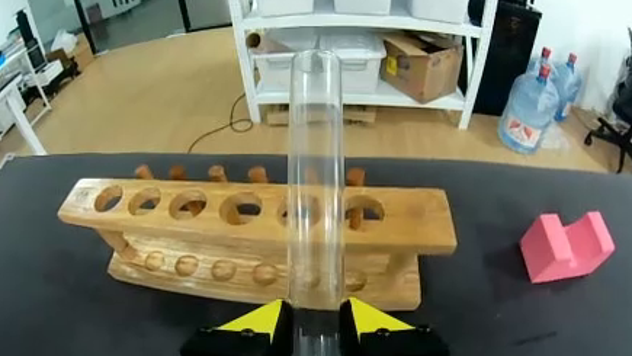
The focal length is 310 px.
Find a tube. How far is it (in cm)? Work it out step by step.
Position in the image: (314, 124)
Endpoints: (288, 280), (342, 280)
Size in pixels = 342 - 288 = 54 px
Physical size ~ 1.9 cm
Depth = focal length * physical size / size in pixels = 310 * 1.9 / 54 = 10.9 cm
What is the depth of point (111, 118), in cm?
181.7
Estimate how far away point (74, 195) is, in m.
0.158
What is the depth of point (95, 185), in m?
0.164
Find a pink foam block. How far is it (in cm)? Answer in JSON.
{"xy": [560, 252], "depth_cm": 17.4}
